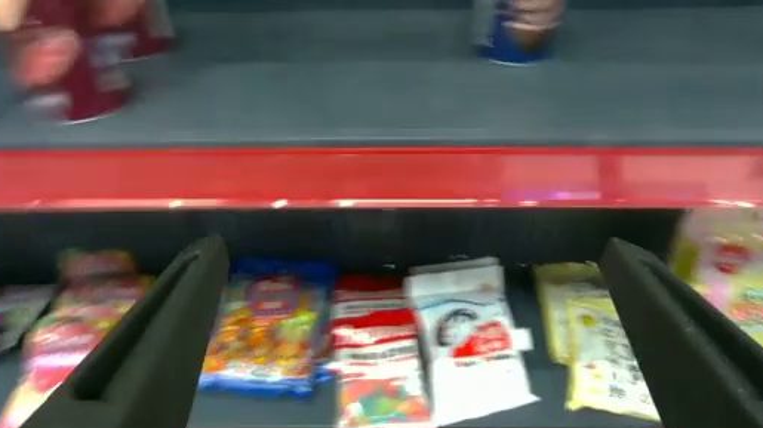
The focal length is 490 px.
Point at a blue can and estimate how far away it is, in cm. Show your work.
Pixel: (516, 22)
Edge pixels: (474, 32), (553, 32)
Apparent size = 553 − 474 = 79 px
Actual size ≈ 7.1 cm
Distance from the camera = focal length × actual size / apparent size = 490 × 7.1 / 79 = 44.0 cm
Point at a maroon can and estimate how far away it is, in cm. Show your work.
Pixel: (67, 68)
Edge pixels: (19, 83), (97, 41)
Apparent size = √((97 − 19)² + (83 − 41)²) = 89 px
Actual size ≈ 6.4 cm
Distance from the camera = focal length × actual size / apparent size = 490 × 6.4 / 89 = 35.2 cm
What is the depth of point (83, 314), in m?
0.729
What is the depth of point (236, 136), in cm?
33.4
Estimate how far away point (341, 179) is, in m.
0.333
